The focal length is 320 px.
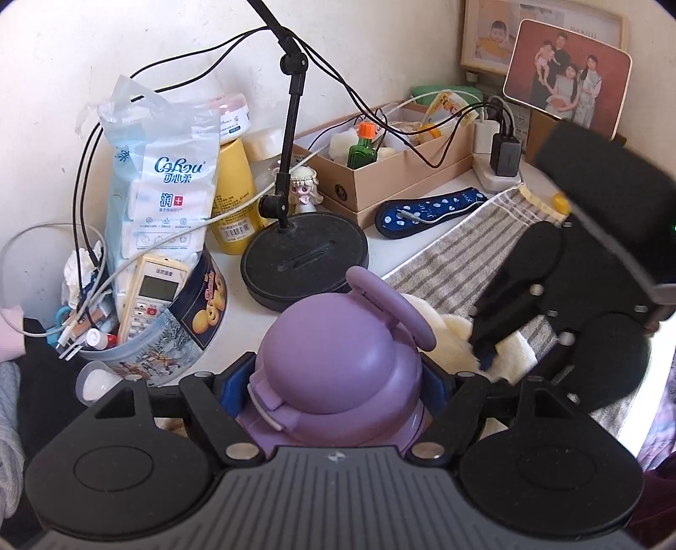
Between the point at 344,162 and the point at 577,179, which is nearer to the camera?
the point at 577,179

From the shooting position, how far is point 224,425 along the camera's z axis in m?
0.069

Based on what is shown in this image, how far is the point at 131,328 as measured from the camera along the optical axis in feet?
0.888

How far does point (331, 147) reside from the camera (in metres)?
0.423

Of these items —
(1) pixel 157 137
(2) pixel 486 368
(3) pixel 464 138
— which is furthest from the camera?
(3) pixel 464 138

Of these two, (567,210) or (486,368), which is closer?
(486,368)

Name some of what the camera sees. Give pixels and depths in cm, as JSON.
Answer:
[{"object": "purple container", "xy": [338, 372], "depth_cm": 10.1}]

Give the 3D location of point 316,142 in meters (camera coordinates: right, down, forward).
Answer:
(-0.031, -0.223, 0.473)

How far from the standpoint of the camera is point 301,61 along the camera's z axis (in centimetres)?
32.5

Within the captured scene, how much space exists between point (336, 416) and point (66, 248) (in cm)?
49.6

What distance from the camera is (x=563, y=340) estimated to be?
131 mm

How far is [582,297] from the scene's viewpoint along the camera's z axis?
127 millimetres

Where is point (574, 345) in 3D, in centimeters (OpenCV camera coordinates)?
(12.0, 3.2, 12.3)

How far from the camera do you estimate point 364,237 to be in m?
0.396

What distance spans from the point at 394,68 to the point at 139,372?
2.175 ft

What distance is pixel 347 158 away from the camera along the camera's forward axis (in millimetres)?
413

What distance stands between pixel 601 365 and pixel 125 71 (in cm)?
54.2

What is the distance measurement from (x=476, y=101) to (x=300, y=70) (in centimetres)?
33.1
